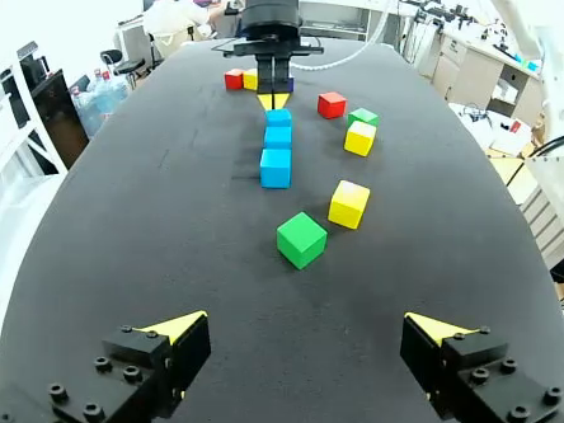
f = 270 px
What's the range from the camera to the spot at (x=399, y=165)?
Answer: 32 cm
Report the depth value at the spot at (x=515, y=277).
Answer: 21 cm
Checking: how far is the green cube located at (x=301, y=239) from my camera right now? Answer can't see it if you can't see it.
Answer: 21 cm
